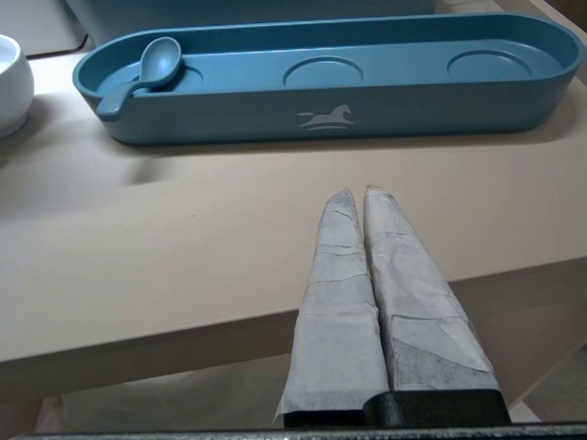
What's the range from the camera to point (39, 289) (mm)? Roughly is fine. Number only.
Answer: 266
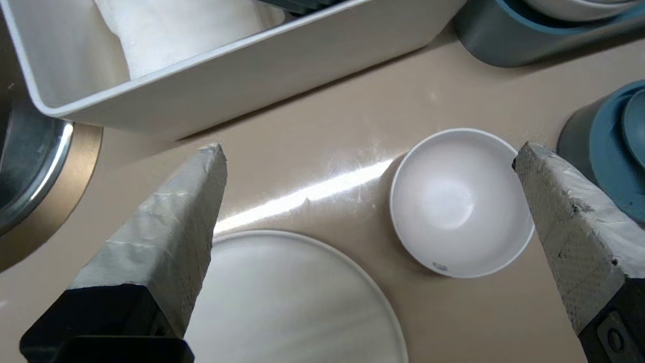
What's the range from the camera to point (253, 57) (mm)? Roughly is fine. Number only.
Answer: 228
